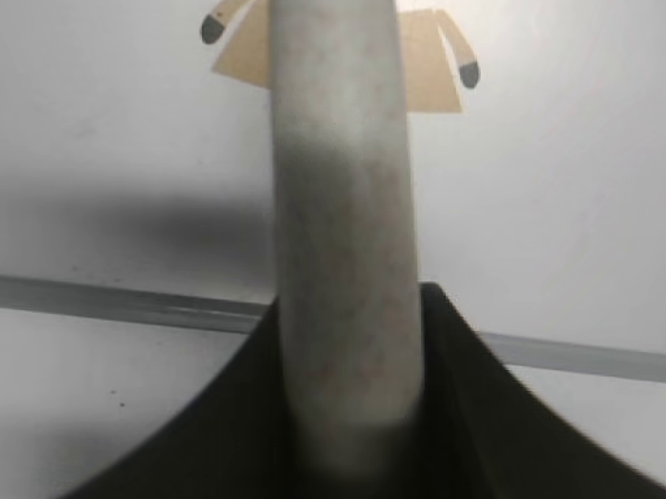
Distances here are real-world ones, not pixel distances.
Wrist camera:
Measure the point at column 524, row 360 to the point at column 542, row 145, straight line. about 6 centimetres
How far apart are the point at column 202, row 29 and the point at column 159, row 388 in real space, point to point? about 9 centimetres
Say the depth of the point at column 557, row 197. about 16 centimetres
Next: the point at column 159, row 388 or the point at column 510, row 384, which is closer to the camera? the point at column 510, row 384
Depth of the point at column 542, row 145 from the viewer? about 16 centimetres
